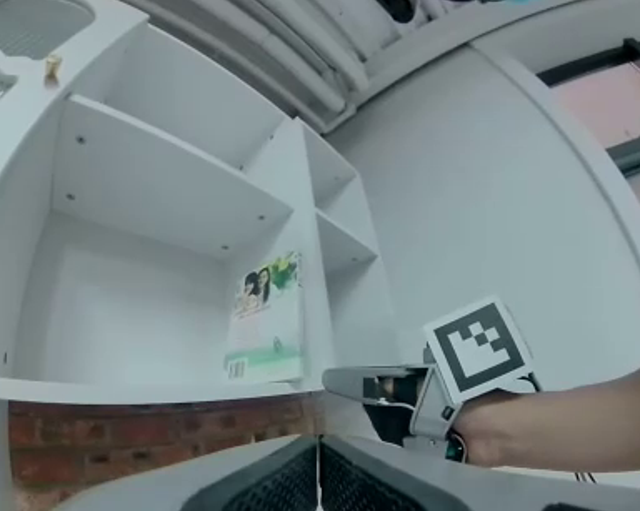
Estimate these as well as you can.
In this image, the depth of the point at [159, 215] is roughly 16.4 in.
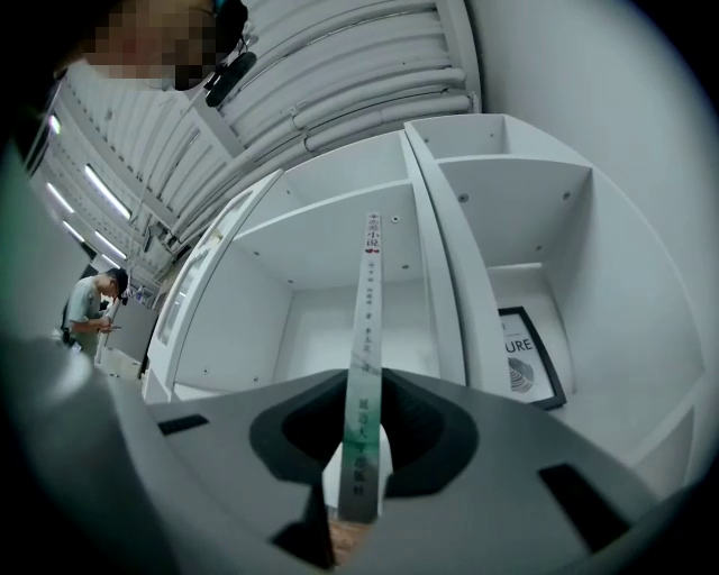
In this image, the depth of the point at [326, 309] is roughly 17.0 in.
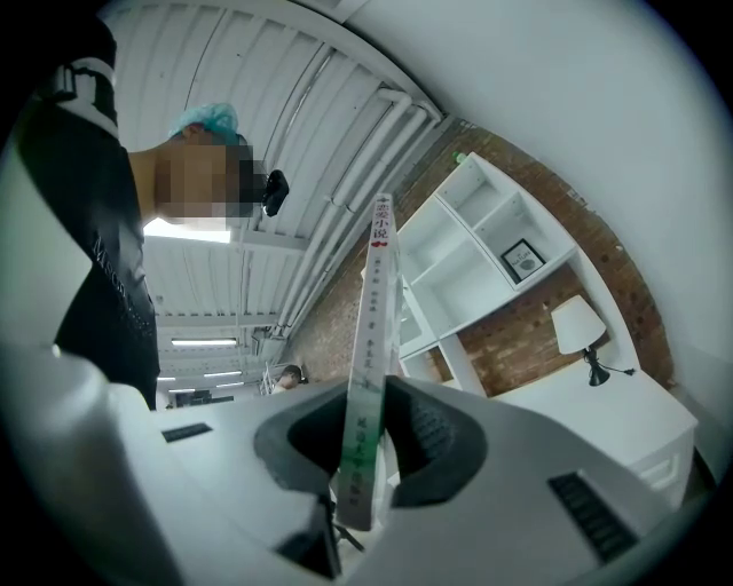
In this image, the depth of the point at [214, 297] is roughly 84.4 in.
